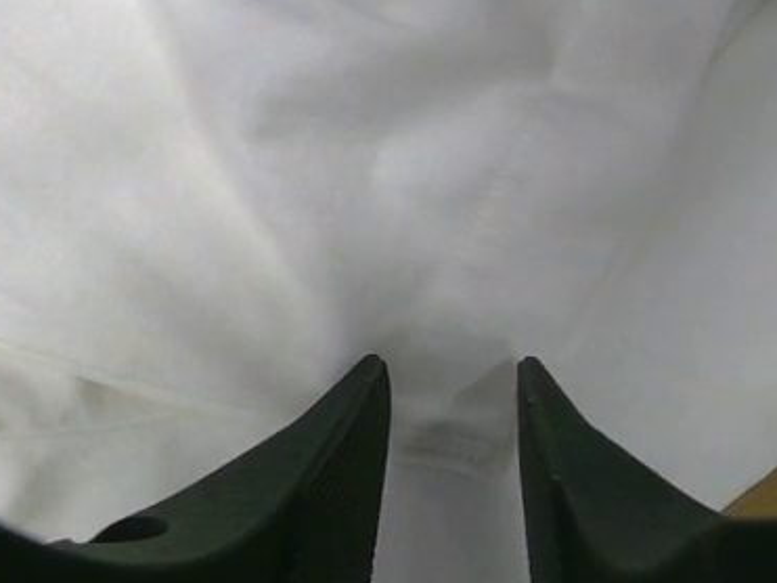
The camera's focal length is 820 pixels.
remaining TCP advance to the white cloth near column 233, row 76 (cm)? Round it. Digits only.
3
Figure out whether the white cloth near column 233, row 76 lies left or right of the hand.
left
